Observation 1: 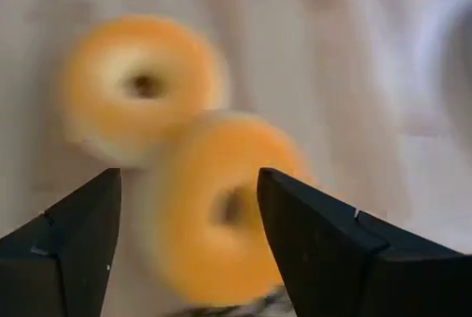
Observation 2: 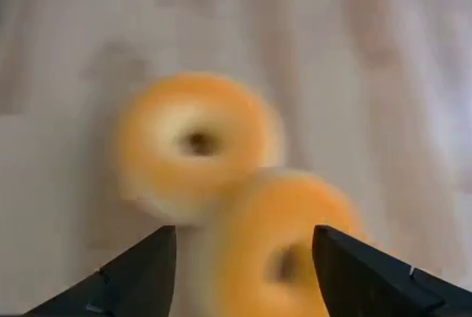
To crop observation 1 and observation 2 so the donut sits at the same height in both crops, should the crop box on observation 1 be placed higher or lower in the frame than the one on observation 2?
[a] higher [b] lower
a
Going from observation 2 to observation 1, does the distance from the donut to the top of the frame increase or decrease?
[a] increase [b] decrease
b
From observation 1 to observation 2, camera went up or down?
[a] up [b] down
a
